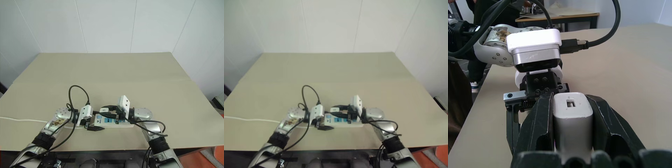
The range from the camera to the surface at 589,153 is 8 centimeters.
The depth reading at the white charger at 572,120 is 7 centimeters.
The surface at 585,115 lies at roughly 7 centimeters from the camera.
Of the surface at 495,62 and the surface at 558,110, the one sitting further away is the surface at 495,62.
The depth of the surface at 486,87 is 30 centimeters.
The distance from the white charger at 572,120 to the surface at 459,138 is 19 centimeters.
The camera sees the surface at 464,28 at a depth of 20 centimeters.
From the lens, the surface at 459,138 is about 19 centimeters away.
